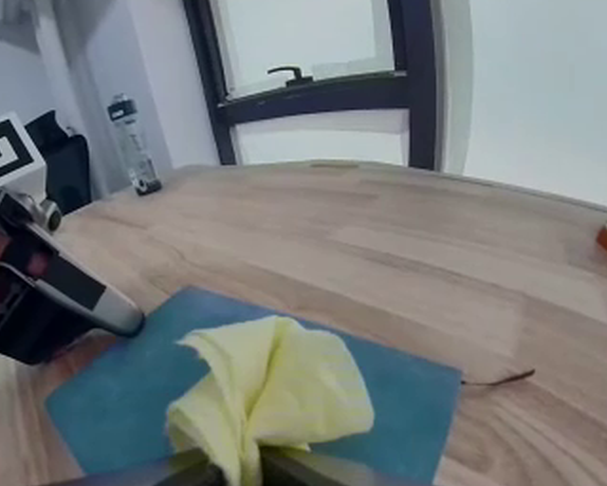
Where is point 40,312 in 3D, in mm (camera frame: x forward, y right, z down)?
(149, -188, 42)

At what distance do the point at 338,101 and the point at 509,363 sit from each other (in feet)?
3.185

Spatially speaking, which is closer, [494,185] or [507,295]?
[507,295]

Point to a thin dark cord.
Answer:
(516, 376)

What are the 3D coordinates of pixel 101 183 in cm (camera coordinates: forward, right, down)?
(145.8, -116.8, -40.8)

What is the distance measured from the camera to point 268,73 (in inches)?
42.86

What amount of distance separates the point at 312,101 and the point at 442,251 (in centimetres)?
91.1

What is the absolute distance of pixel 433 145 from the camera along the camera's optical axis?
793mm

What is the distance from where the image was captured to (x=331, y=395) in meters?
0.099

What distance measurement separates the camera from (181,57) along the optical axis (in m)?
1.119

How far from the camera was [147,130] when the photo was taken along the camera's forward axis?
46.31 inches

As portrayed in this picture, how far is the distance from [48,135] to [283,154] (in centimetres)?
122.1

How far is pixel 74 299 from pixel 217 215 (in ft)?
0.961

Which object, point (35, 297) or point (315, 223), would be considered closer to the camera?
point (35, 297)

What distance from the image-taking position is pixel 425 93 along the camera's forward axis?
29.28 inches

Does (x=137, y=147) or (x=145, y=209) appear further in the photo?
(x=137, y=147)

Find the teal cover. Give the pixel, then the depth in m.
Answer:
(122,390), 0.131 m

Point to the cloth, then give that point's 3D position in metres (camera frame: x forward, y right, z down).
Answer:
(274, 390), at (0.097, -0.010, 0.054)

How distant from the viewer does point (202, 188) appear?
2.044ft

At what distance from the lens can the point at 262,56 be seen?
1.105 meters
